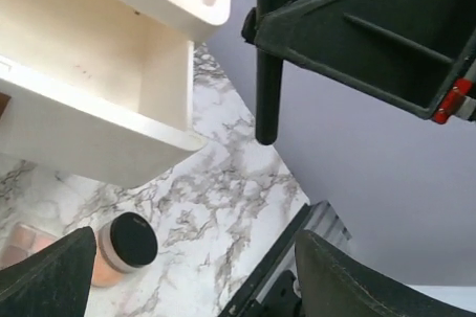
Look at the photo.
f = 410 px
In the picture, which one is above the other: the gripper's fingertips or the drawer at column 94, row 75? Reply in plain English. The drawer at column 94, row 75 appears above the gripper's fingertips in the picture.
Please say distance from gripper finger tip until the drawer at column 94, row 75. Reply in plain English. roughly 8.7in
